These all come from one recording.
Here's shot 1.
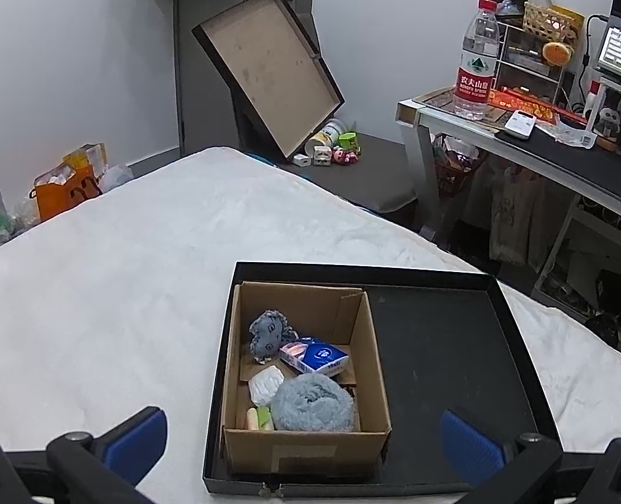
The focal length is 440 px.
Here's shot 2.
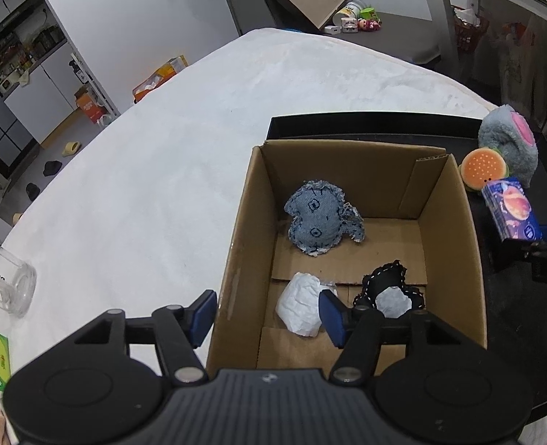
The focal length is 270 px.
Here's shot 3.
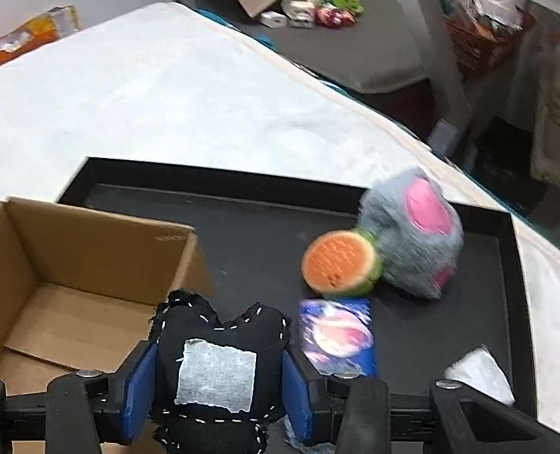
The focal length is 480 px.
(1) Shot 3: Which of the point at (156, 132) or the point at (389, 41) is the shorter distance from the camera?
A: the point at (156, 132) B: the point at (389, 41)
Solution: A: the point at (156, 132)
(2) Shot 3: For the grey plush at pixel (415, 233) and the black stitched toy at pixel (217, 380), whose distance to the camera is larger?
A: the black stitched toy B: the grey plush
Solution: B: the grey plush
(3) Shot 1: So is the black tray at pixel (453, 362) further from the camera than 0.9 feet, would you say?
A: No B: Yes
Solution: B: Yes
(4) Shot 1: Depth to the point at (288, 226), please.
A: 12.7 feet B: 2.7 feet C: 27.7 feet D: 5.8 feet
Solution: B: 2.7 feet
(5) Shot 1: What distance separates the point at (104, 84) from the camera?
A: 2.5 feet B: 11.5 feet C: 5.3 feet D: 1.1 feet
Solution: C: 5.3 feet
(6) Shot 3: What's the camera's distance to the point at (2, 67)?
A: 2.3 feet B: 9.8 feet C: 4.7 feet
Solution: A: 2.3 feet
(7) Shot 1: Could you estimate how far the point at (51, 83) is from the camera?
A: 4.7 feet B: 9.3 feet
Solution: A: 4.7 feet
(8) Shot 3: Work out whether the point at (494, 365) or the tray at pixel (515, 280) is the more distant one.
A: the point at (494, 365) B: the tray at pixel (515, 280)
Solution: B: the tray at pixel (515, 280)
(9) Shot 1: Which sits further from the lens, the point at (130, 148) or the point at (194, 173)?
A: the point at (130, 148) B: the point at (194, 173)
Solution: A: the point at (130, 148)
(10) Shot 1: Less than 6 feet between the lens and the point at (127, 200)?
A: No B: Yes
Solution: B: Yes
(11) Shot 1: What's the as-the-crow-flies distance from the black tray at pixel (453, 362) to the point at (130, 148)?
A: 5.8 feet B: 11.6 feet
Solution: A: 5.8 feet
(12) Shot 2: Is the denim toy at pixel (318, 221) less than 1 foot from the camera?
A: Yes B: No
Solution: A: Yes
